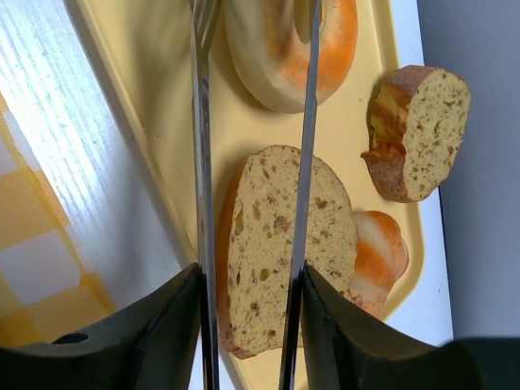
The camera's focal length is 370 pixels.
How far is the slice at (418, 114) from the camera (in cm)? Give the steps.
Physical span ≈ 10.3 cm
Edge pixels: (400, 201), (429, 67)
Span in the image = √((429 - 400)² + (201 - 67)²) = 137 px
Depth = focal length · physical span / span in the image = 370 · 10.3 / 137 = 27.8 cm
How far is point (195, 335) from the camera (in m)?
0.132
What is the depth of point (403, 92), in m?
0.273
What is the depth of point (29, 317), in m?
0.152
